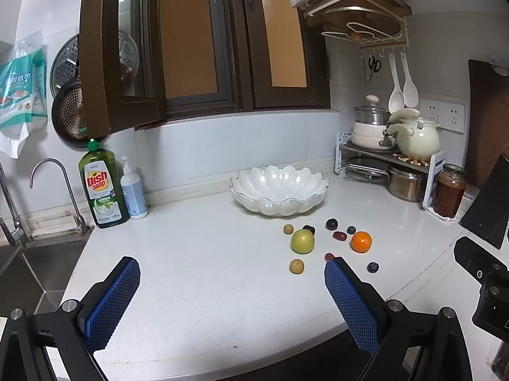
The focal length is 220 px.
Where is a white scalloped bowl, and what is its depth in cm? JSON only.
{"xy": [274, 192], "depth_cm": 69.9}
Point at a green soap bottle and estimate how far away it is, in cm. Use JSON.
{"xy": [98, 168], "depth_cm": 52.5}
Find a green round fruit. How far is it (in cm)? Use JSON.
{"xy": [302, 240], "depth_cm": 41.1}
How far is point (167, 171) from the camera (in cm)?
69.8
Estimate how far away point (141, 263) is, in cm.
43.1
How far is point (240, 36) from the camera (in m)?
0.655
